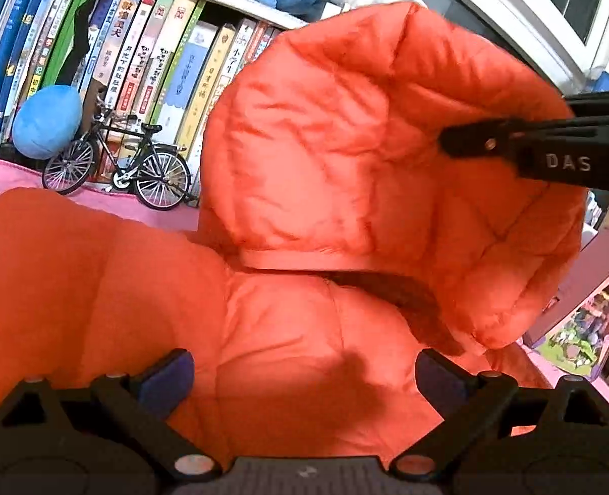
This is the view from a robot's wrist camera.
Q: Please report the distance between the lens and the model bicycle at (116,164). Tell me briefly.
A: Somewhere near 343 millimetres.
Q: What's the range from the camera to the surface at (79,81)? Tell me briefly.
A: Looks like 312 millimetres.
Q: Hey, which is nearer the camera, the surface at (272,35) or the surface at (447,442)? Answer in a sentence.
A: The surface at (447,442) sits closer.
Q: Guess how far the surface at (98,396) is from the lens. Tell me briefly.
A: Around 79 millimetres.
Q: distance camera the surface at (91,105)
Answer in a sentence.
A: The camera is 326 millimetres from the surface at (91,105).
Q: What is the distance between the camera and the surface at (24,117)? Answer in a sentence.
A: I'd say 258 millimetres.
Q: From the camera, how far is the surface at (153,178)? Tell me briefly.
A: Somewhere near 367 millimetres.
